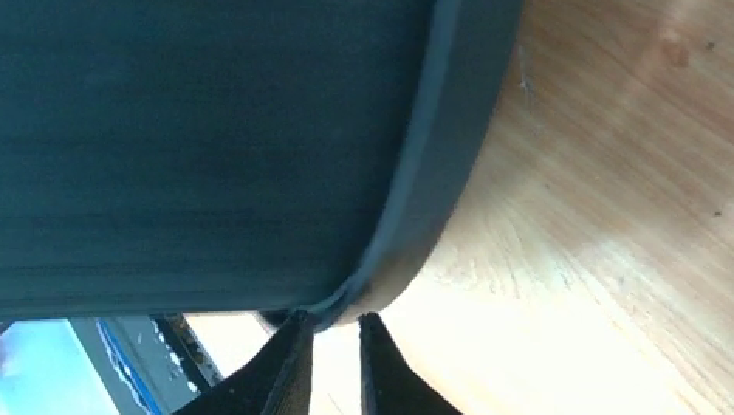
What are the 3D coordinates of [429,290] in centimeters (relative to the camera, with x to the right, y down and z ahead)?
(2.2, 2.9, 23.3)

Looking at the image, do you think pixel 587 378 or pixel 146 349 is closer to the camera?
pixel 587 378

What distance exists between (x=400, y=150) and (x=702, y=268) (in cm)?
8.7

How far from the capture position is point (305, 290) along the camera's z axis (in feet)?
0.466

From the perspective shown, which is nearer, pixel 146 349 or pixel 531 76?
pixel 531 76

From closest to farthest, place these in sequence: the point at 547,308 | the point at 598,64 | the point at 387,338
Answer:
1. the point at 387,338
2. the point at 598,64
3. the point at 547,308

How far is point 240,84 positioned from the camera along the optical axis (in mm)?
117

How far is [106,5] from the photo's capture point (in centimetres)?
10.5

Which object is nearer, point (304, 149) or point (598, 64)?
point (304, 149)

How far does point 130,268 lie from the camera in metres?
0.131

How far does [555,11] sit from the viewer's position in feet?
0.595

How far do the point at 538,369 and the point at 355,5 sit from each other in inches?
5.27

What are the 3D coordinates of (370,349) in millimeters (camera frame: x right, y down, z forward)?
(1, 25, 115)

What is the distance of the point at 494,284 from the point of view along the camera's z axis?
0.693 ft

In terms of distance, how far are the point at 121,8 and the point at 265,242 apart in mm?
50

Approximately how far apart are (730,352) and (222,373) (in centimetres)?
26.9

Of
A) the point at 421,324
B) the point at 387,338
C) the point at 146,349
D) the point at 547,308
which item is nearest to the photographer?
the point at 387,338

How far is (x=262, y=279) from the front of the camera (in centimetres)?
13.8

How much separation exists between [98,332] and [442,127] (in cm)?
44.2

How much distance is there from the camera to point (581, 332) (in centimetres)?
19.1

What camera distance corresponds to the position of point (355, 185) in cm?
13.1

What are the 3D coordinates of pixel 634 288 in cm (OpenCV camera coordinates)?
(7.1, 2.2, 17.7)

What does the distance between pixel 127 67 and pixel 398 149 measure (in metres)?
0.051
